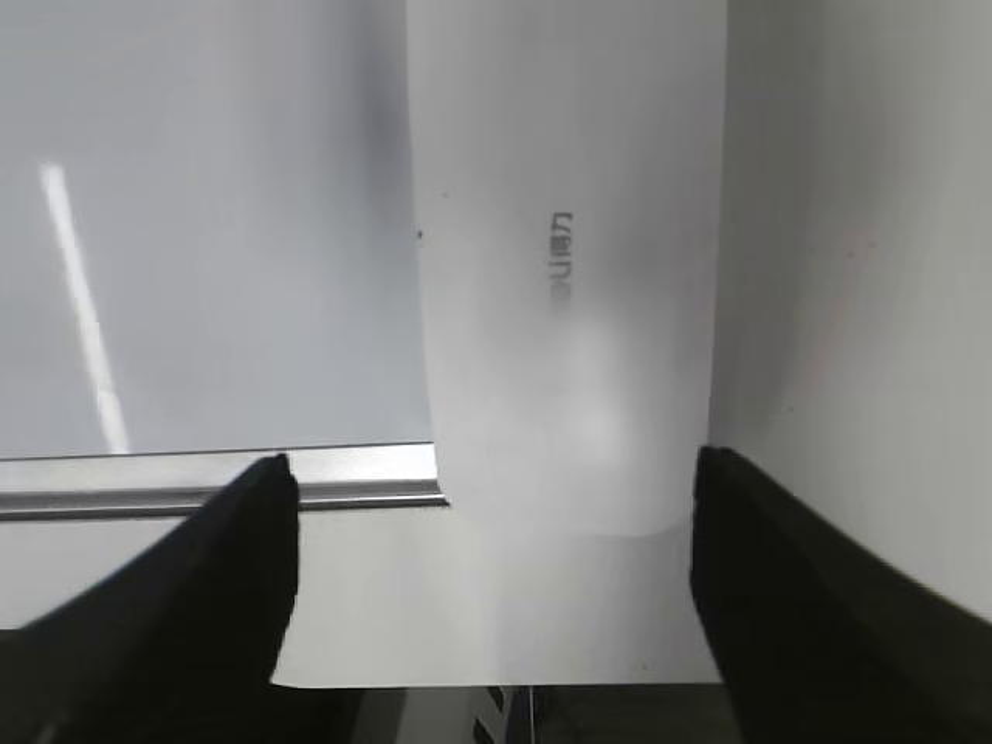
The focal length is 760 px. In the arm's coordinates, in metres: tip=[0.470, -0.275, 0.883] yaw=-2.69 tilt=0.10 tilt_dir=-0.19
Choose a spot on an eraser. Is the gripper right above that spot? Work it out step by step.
Eraser: at (566, 279)
Going straight down, the gripper lands at: (505, 384)
Error right in the image ~ 0.013 m
Error up in the image ~ 0.024 m
Image right, in the arm's axes = (cos(yaw), sin(yaw)) = (cos(-2.69), sin(-2.69)) = (-0.900, -0.436)
Image up, in the arm's axes = (-sin(yaw), cos(yaw)) = (0.436, -0.900)
Move = error right * image right + error up * image up = 0.013 * (-0.900, -0.436) + 0.024 * (0.436, -0.900) = (-0.001, -0.027) m
New position = tip + move = (0.470, -0.275) + (-0.001, -0.027) = (0.469, -0.302) m
Distance to move = sqrt((-0.001)**2 + (-0.027)**2) = 0.027 m
Lined up (within 0.02 m)? 0.027 >= 0.02, so no
